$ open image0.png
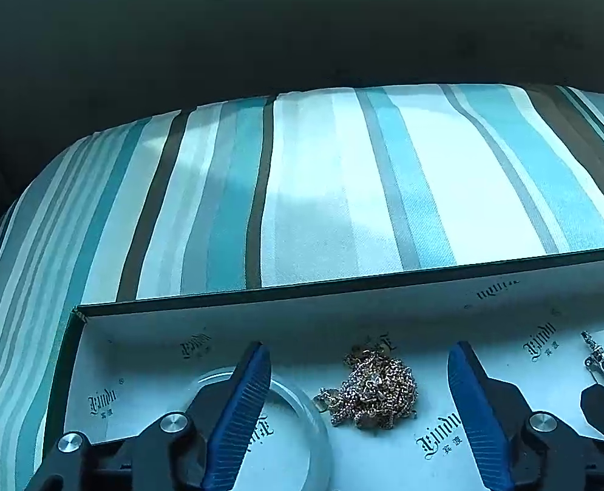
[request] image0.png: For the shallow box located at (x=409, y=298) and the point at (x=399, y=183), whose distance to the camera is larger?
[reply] point at (x=399, y=183)
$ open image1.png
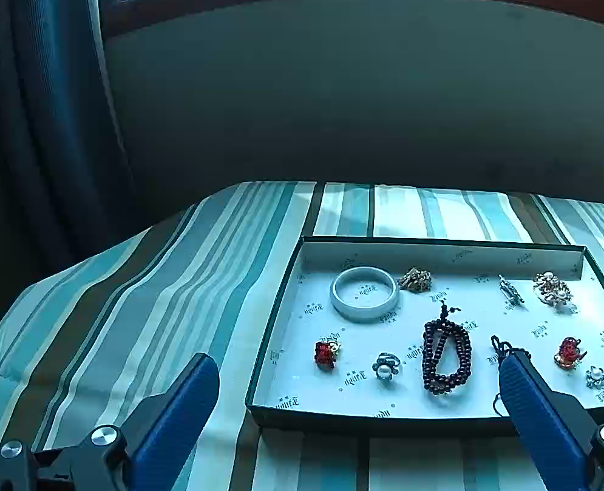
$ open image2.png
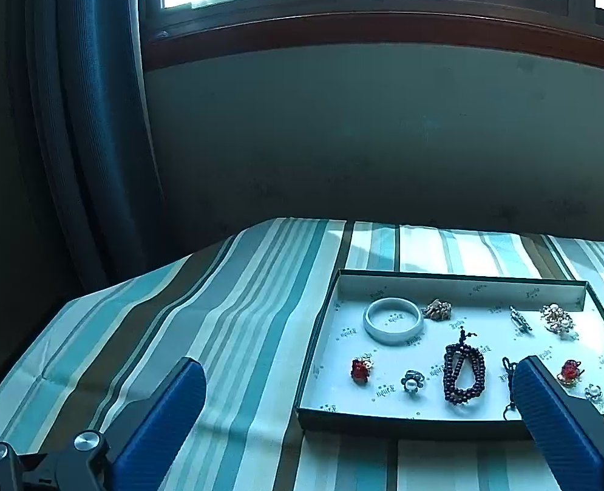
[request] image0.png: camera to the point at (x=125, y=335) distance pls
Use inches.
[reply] 5.9
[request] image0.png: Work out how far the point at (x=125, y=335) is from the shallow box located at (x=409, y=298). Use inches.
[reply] 4.8
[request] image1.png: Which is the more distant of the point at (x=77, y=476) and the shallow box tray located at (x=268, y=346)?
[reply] shallow box tray located at (x=268, y=346)
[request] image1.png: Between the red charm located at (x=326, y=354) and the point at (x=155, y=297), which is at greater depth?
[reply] point at (x=155, y=297)
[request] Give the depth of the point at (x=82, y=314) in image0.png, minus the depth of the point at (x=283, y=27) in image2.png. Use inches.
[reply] -23.0
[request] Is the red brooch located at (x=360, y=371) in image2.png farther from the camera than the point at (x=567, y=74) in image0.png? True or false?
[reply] False.
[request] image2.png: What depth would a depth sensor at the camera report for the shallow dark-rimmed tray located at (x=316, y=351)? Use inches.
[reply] 14.2
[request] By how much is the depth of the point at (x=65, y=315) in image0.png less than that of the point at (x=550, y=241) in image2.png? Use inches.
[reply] 13.9
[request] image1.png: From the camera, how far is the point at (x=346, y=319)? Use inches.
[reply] 13.8
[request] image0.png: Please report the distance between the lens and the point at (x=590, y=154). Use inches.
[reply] 8.4
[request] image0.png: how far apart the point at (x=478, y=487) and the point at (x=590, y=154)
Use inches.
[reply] 9.7
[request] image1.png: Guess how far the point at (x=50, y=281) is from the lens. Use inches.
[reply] 18.3
